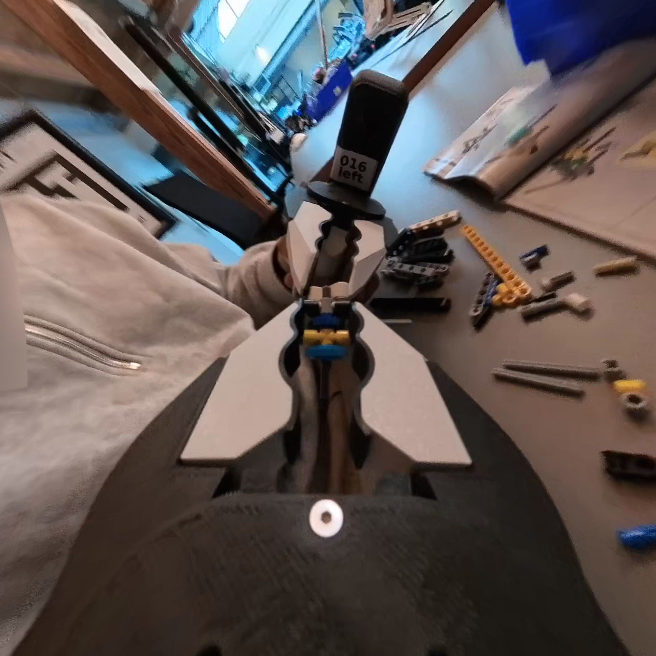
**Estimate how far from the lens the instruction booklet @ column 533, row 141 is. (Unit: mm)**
About 221 mm.

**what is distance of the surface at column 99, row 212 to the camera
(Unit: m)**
Depth: 0.30 m.

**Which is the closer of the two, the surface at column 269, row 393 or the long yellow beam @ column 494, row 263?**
Going with the surface at column 269, row 393.

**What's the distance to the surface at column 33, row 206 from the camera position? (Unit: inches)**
Depth: 10 in.

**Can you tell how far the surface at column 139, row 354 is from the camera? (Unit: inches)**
It's 9 in away.

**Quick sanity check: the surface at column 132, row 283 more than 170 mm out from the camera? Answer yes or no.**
yes

